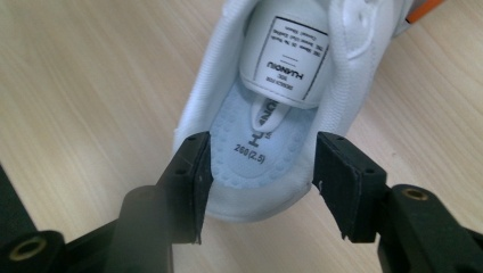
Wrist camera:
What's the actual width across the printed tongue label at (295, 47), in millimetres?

roughly 36 mm

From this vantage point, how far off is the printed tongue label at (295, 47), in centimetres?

roughly 14 cm

